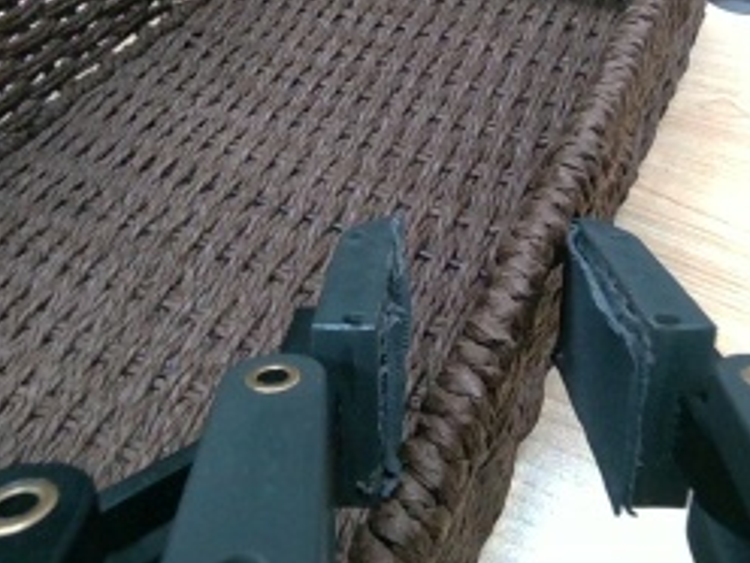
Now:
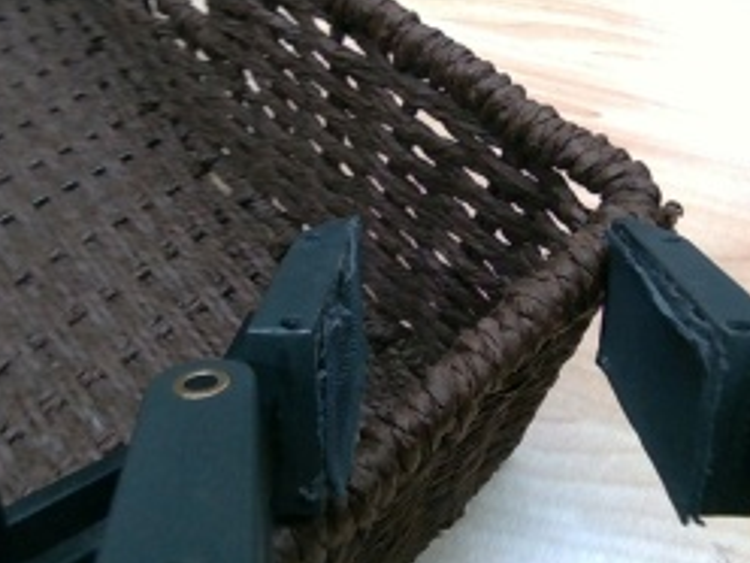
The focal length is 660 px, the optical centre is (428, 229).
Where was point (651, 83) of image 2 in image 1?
out of view
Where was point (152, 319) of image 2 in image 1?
hidden
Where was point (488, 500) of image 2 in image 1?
out of view
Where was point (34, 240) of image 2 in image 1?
hidden
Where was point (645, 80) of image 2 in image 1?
out of view
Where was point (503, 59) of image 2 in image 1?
out of view
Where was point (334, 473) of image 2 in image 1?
on the gripper
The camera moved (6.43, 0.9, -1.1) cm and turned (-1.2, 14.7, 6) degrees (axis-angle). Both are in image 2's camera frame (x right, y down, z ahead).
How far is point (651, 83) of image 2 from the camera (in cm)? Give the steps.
Same point in image 1: out of view, so can't triangulate
Estimated depth ~ 32.6 cm
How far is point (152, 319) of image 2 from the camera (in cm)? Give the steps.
Same point in image 1: hidden, so can't triangulate
Estimated depth ~ 20.5 cm
